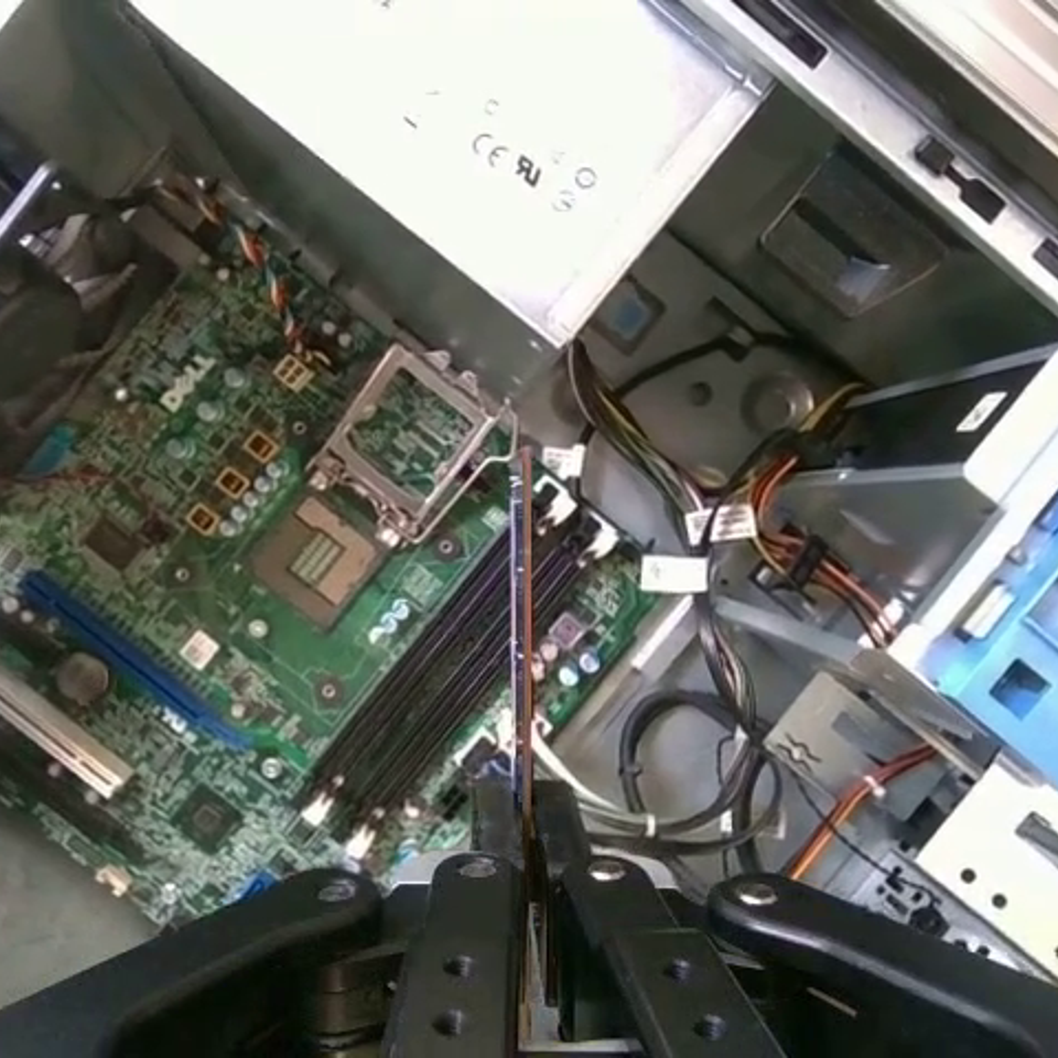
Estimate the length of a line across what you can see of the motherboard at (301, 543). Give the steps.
True size ~ 24.7 cm
Opposite edges: (71, 854), (437, 360)
Size in pixels = sqrt((437 - 71)**2 + (854 - 360)**2) = 615 px
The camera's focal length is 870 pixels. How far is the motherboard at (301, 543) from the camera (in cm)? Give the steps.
Depth = focal length * true size / size in pixels = 870 * 24.7 / 615 = 34.9 cm
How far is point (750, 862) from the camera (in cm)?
33.3
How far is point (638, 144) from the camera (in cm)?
20.4
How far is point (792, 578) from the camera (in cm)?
32.8
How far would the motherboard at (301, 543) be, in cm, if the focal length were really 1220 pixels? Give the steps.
Depth = focal length * true size / size in pixels = 1220 * 24.7 / 615 = 49.0 cm
